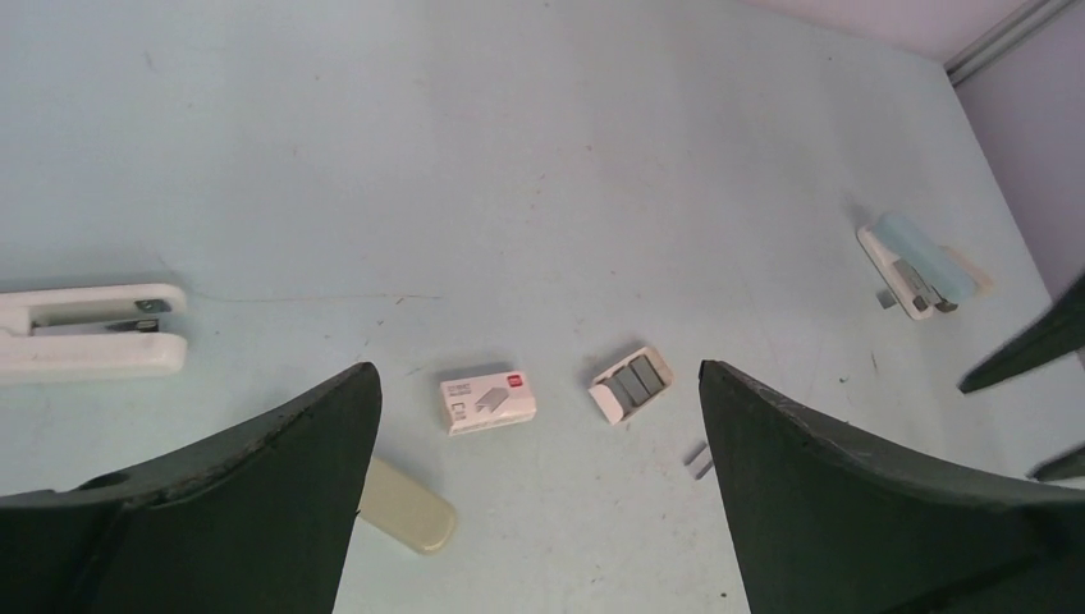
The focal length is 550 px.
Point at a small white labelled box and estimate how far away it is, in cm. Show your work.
Location: (491, 399)
Endpoints: (443, 409), (532, 395)
Size in pixels = √((532 - 443)² + (409 - 395)²) = 90 px
Physical size ≈ 5.5 cm
Depth = focal length × physical size / size in pixels = 550 × 5.5 / 90 = 33.6 cm
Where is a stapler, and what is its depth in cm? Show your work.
Location: (81, 333)
Endpoints: (89, 288), (94, 379)
Size in pixels = √((94 - 89)² + (379 - 288)²) = 91 px
Physical size ≈ 4.6 cm
Depth = focal length × physical size / size in pixels = 550 × 4.6 / 91 = 27.8 cm
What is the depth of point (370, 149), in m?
0.392
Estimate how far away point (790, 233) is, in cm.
51.5
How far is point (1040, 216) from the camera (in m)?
0.684
